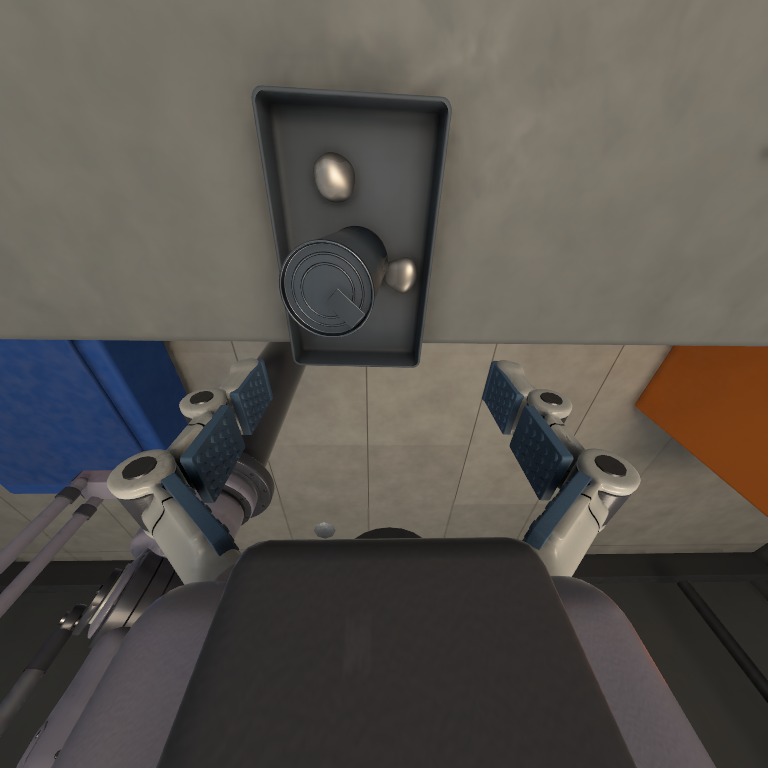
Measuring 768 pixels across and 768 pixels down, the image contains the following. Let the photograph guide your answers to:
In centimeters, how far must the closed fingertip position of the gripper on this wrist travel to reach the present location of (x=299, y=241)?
20.6

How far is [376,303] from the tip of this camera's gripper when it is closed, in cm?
19.1

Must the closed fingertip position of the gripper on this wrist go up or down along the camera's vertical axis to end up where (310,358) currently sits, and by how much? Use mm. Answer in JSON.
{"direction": "up", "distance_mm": 26}

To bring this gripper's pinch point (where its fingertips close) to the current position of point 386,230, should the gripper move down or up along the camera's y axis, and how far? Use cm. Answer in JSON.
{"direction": "up", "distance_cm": 14.4}

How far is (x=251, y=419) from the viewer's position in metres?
0.119

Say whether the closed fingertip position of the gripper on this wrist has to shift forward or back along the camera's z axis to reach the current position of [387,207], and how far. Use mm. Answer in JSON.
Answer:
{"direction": "forward", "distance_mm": 120}

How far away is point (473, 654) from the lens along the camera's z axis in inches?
0.86

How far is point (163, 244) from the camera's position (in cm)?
27.6

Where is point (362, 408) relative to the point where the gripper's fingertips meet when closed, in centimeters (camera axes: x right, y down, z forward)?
(-11.1, 13.2, 136.2)

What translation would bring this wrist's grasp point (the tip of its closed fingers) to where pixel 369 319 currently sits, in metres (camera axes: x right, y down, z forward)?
(-0.014, -0.070, 0.181)

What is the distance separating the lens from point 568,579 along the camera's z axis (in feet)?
0.156

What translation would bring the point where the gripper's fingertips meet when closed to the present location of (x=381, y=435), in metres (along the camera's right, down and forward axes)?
(-0.012, 0.296, 1.476)

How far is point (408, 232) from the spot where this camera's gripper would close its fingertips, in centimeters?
19.6

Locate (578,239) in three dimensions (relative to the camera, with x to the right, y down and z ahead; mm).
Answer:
(193, -143, 282)

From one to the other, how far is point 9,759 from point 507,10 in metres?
3.699

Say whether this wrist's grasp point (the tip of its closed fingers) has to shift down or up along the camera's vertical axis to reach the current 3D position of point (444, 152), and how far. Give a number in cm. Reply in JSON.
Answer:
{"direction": "up", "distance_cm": 17.2}

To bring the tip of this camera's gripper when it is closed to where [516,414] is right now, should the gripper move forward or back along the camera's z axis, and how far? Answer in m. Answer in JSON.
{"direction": "back", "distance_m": 0.022}

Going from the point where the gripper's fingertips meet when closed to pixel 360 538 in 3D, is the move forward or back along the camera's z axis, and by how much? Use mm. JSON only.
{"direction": "back", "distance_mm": 107}

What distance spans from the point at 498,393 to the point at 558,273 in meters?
0.248
